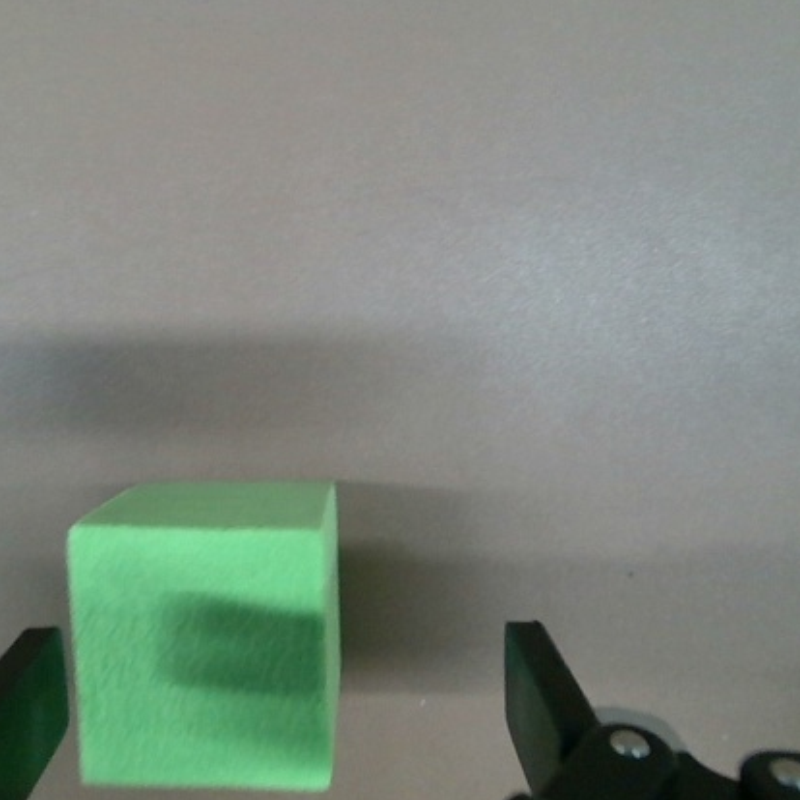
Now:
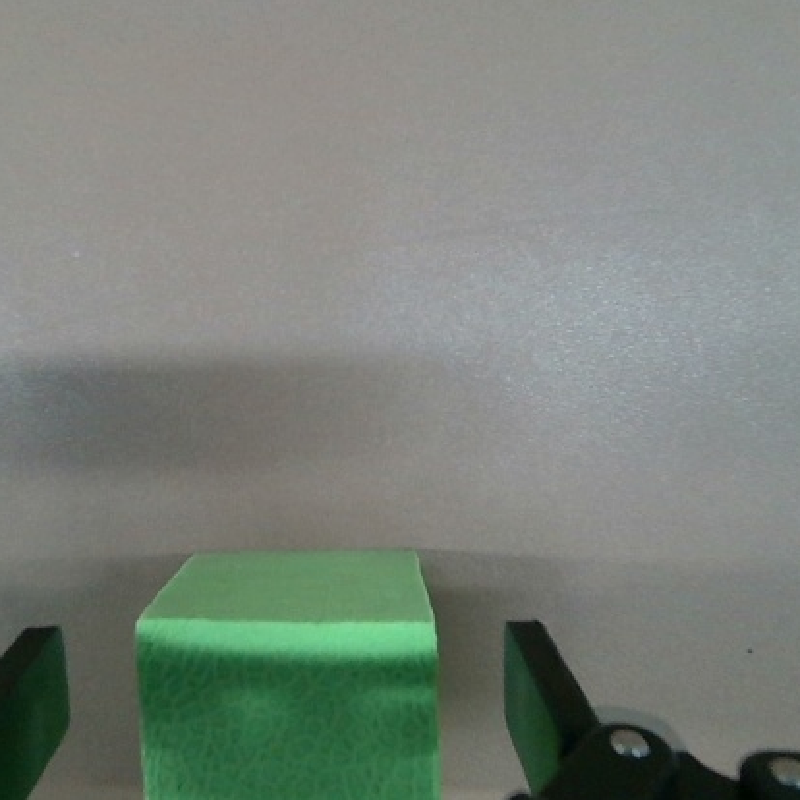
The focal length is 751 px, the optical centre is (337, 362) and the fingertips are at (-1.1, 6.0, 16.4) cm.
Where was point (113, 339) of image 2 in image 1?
[66, 291]
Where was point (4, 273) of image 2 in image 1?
out of view
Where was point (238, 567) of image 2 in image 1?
[173, 492]
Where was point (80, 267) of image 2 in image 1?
[37, 225]
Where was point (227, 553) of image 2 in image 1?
[166, 483]
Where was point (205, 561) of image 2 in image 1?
[146, 488]
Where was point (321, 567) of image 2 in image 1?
[249, 495]
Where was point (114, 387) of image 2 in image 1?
[69, 335]
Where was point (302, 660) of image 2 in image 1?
[208, 562]
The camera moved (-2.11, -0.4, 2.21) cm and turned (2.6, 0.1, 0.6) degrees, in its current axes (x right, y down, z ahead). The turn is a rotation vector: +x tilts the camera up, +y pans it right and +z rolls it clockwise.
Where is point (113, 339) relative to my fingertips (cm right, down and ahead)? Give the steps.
Match in image 1: (66, 291)
Lens distortion: small
With the camera's turn undone = (66, 291) rotated by (-2.6, -0.1, -0.6) degrees = (65, 328)
Parallax in x = 65 - 113 = -48 px
Pixels from centre = 65 - 337 = -272 px
Depth = (focal length × move right - pixels from centre × move ahead) / parallax = (751 × (-2.11) - (-272) × 2.21) / (-48) = (-1584.61 - (-601.12)) / (-48) = -983.49 / (-48) = 20.5 cm
Right of the camera = (x - centre x) × depth / focal length = (113 - 337) × 20.5 / 751 = -6.1 cm
Down from the camera = (y - centre y) × depth / focal length = (339 - 362) × 20.5 / 751 = -0.6 cm
Offset = (right, down, depth) - fingertips = (-6.1, -0.6, 20.5) - (-1.1, 6.0, 16.4) = (-5.0, -6.6, 4.1) cm
Between the fingers? no
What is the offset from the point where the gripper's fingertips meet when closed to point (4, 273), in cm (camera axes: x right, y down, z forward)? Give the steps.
Match in image 1: out of view, so can't triangulate
Estimated depth ≈ 20.6 cm
Right of the camera = (x - centre x) × depth / focal length = (4 - 337) × 20.6 / 751 = -9.1 cm
Down from the camera = (y - centre y) × depth / focal length = (273 - 362) × 20.6 / 751 = -2.4 cm
Offset = (right, down, depth) - fingertips = (-9.1, -2.4, 20.6) - (-1.1, 6.0, 16.4) = (-8.0, -8.4, 4.2) cm
Between the fingers? no
